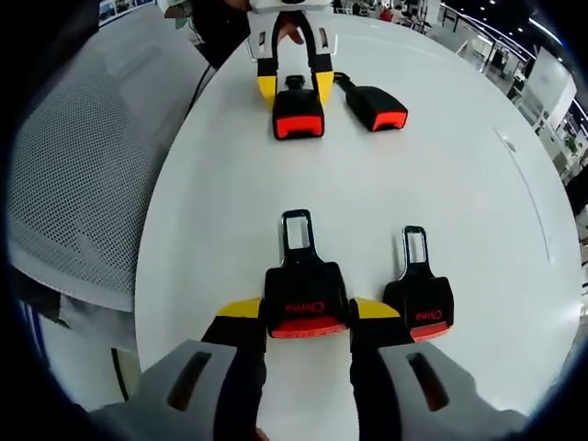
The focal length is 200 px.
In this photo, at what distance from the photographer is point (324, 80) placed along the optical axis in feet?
0.60

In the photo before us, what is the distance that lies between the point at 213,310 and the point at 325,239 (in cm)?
10.2

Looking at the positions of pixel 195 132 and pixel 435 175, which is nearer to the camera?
pixel 435 175

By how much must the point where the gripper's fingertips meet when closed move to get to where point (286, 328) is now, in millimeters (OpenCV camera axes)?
(-12, 0, -28)

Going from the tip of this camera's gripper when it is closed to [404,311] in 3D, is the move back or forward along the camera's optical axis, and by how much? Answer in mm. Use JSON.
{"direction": "back", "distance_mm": 24}

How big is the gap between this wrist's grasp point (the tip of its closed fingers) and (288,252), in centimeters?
4.1

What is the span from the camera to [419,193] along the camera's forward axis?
0.545ft

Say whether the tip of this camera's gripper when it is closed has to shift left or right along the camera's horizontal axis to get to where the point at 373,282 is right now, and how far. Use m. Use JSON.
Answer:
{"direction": "right", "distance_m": 0.051}

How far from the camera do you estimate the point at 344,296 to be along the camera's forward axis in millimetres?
109

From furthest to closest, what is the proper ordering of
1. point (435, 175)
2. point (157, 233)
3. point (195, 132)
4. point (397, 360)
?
point (195, 132), point (435, 175), point (157, 233), point (397, 360)

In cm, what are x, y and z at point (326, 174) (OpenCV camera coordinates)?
(2.4, -4.1, 17.4)

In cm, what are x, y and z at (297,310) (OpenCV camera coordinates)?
(-0.2, 5.2, 10.3)

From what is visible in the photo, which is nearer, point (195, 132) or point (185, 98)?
point (195, 132)

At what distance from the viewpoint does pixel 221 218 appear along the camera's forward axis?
157 mm

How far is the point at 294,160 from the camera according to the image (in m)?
0.18

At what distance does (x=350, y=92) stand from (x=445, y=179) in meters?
0.16

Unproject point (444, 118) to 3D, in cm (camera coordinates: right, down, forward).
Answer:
(24.6, -17.2, 23.0)

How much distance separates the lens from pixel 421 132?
207 millimetres

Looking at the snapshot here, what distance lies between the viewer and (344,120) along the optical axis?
0.21 meters

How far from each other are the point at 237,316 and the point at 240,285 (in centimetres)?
5.0

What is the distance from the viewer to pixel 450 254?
0.14 meters

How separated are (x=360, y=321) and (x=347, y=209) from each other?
0.318 feet

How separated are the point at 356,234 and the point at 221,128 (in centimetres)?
19.9

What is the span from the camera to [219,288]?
5.18 inches

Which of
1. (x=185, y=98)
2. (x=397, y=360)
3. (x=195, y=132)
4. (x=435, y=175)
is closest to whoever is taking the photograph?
(x=397, y=360)

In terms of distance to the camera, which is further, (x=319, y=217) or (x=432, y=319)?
(x=319, y=217)

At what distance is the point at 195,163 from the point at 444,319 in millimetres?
267
